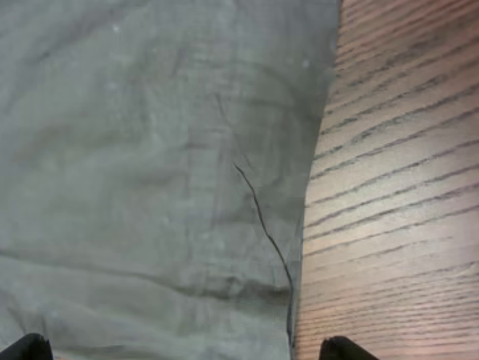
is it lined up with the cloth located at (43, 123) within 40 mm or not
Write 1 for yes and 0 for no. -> 0
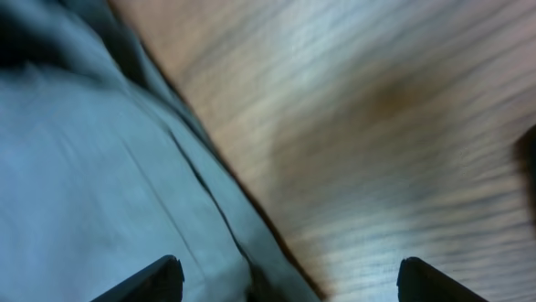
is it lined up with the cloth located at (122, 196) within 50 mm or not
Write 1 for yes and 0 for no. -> 0
